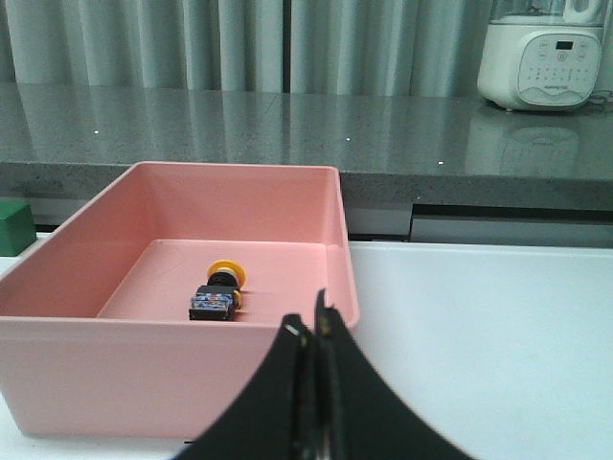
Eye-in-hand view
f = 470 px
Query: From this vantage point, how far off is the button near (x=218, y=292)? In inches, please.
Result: About 17 in.
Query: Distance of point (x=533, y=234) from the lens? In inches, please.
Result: About 24 in.
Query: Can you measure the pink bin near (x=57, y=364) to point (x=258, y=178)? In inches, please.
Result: About 13 in.
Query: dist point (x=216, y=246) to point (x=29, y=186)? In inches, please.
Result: About 10 in.
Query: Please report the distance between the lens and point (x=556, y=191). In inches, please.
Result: About 23 in.
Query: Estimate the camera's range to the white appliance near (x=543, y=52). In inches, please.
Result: About 35 in.
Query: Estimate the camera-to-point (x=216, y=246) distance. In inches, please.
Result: About 23 in.
